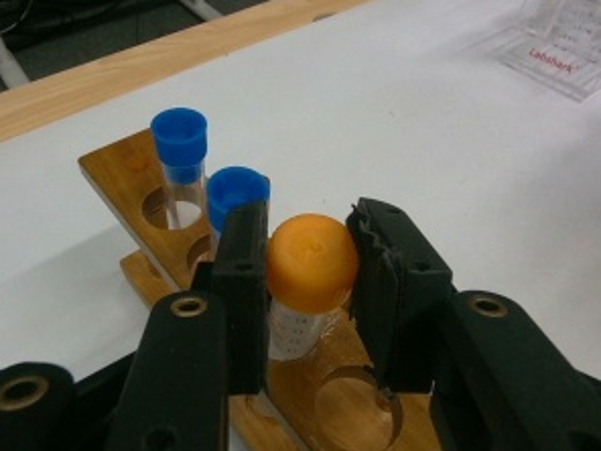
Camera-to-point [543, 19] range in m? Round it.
~0.37 meters
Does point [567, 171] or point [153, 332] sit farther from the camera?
point [567, 171]
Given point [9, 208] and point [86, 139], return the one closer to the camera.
point [9, 208]
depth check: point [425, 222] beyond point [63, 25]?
nope
